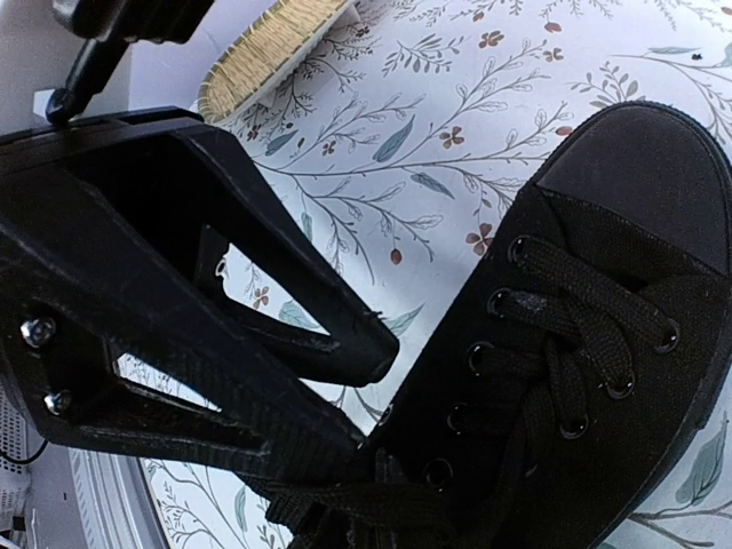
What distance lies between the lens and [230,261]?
0.847 ft

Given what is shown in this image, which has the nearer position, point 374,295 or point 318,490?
point 318,490

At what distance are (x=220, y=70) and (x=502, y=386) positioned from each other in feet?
1.356

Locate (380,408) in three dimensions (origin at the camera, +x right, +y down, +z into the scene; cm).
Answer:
(0.5, 5.7, 15.7)

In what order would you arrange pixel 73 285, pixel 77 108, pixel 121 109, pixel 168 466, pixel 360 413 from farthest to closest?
pixel 168 466 → pixel 360 413 → pixel 121 109 → pixel 77 108 → pixel 73 285

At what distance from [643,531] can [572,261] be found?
0.095m

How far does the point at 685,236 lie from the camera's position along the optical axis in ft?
0.251

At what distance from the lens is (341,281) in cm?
9.2

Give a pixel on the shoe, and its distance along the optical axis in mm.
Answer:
(618, 286), 81 mm

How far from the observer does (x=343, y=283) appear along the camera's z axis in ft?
0.302

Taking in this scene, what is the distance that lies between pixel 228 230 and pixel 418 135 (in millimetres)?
141

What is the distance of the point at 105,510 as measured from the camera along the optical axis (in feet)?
0.828

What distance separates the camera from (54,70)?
60mm

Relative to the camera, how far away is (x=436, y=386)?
103 millimetres

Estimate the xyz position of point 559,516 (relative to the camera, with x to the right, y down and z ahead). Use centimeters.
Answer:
(4.9, 6.2, 7.8)

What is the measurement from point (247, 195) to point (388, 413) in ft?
0.242

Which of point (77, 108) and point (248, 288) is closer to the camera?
point (77, 108)

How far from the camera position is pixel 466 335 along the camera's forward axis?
0.106 m
